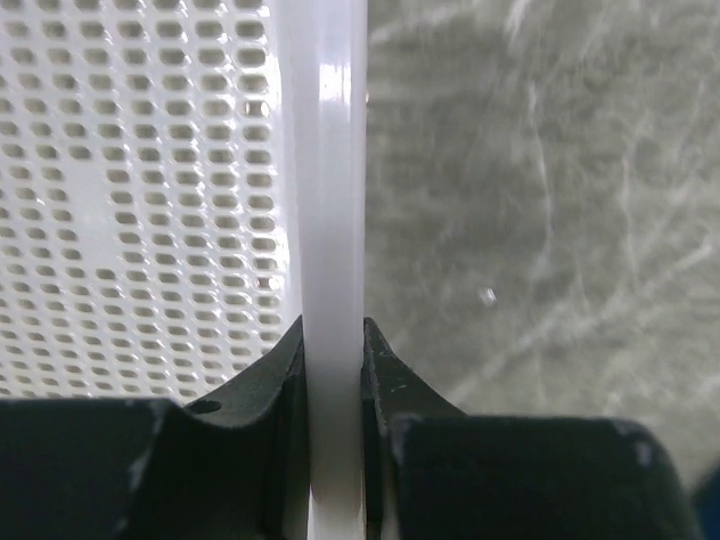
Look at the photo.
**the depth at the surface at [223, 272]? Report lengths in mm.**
From where the picture was taken, the surface at [223, 272] is about 205 mm away.

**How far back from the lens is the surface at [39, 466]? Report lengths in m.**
From where the picture was taken, the surface at [39, 466] is about 0.031 m away.

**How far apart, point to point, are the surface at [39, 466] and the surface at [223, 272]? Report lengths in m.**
A straight line from the surface at [39, 466] to the surface at [223, 272] would be 0.179 m long.

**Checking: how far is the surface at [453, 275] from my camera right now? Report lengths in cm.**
The surface at [453, 275] appears at a camera distance of 20.8 cm.

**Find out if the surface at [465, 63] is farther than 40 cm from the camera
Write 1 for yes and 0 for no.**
0

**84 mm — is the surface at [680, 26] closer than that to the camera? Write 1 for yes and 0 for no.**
0

